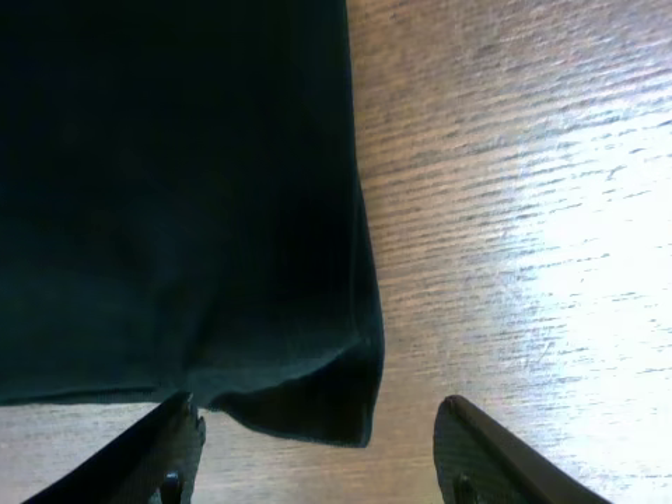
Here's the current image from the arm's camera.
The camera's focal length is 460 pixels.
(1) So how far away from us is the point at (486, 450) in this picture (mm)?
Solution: 71 millimeters
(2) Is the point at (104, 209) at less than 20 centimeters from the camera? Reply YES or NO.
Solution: YES
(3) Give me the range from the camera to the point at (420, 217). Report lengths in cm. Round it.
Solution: 11 centimeters
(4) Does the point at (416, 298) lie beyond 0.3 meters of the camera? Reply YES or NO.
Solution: NO
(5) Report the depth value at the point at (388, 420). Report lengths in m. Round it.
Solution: 0.14 meters
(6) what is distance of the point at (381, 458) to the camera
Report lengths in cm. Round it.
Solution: 15 centimeters
